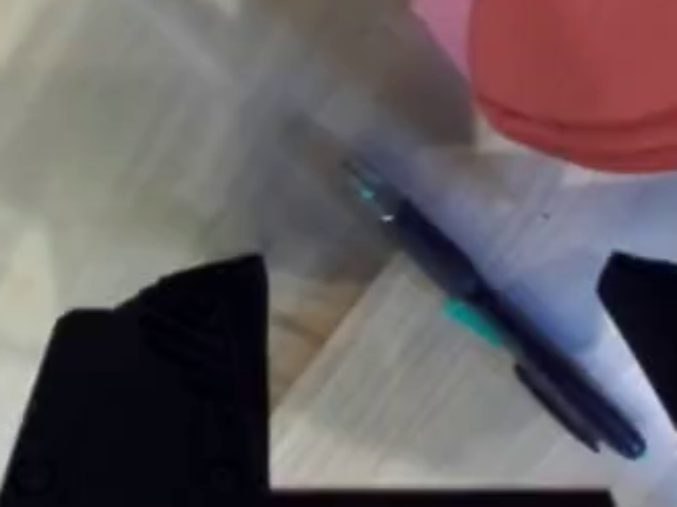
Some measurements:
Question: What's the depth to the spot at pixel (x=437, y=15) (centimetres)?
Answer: ~18.0 cm

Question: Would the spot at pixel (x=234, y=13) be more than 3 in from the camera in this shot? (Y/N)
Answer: Y

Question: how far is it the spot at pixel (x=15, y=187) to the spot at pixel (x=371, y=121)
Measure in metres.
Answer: ~0.095 m

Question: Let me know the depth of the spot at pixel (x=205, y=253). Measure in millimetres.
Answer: ~208 mm

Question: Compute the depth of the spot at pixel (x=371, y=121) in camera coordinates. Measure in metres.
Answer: ~0.200 m

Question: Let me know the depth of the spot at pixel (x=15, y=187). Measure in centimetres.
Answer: ~19.0 cm

